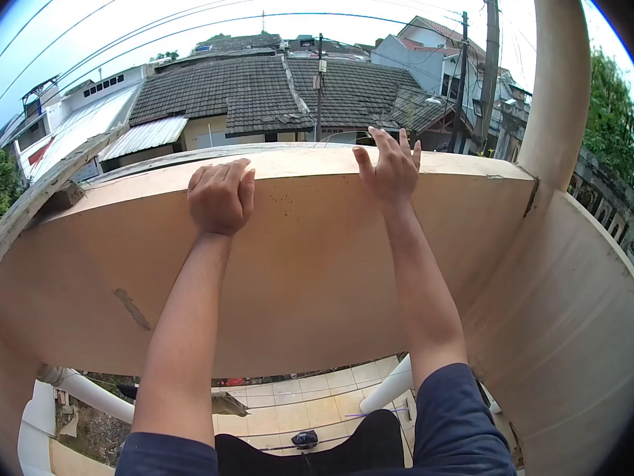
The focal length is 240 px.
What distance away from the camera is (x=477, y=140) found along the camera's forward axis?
10.190 feet

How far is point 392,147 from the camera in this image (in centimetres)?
39.7

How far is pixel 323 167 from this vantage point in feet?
1.34

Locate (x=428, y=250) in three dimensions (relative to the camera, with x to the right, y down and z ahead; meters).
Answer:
(0.182, 0.020, 0.367)

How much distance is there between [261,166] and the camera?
0.40 m

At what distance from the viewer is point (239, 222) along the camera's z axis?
0.36 meters

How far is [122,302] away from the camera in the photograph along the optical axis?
0.47 metres

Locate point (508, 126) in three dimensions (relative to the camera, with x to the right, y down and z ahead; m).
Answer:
(2.390, -1.360, 2.047)

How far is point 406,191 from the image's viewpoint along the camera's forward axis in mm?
392

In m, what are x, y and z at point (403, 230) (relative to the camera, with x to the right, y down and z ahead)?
(0.139, -0.011, 0.375)

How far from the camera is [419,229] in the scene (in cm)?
37.8

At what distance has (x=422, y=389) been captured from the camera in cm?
26.5
